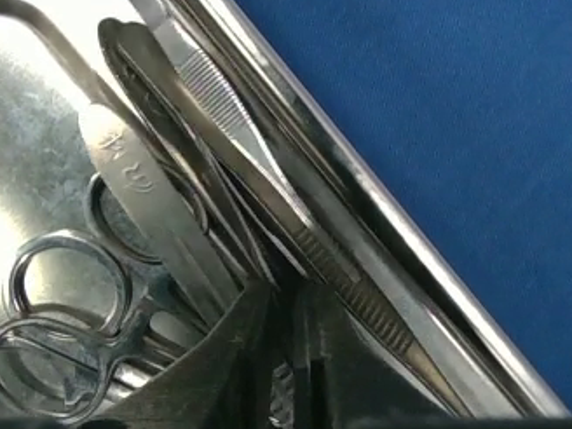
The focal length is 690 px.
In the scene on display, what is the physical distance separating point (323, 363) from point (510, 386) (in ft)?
0.201

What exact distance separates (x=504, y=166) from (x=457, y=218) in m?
0.016

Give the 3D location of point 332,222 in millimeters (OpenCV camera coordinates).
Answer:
(10, 2, 141)

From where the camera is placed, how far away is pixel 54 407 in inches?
6.45

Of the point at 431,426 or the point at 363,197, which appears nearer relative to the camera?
the point at 431,426

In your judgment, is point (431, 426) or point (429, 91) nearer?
point (431, 426)

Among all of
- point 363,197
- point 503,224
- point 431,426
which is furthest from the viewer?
point 503,224

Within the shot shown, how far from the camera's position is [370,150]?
155 millimetres

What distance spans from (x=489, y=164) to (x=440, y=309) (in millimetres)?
37

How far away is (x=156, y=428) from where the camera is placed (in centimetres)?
7.4

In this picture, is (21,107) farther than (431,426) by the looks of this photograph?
Yes

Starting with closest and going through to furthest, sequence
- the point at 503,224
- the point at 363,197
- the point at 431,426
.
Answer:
the point at 431,426, the point at 363,197, the point at 503,224

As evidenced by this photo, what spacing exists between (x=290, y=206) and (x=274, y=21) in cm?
4.2

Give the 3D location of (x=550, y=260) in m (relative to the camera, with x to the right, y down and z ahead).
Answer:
(0.062, 0.011, 0.159)

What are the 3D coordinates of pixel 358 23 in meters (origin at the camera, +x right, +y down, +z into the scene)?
(0.016, -0.042, 0.150)

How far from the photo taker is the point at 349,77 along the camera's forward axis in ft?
0.499

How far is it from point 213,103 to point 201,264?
3.4cm

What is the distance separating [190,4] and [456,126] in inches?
2.51

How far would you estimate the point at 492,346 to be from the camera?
139 millimetres

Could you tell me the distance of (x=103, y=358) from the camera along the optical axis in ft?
0.526

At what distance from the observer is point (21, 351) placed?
0.163 metres

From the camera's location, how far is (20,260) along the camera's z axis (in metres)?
0.159

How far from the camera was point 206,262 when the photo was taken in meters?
0.149
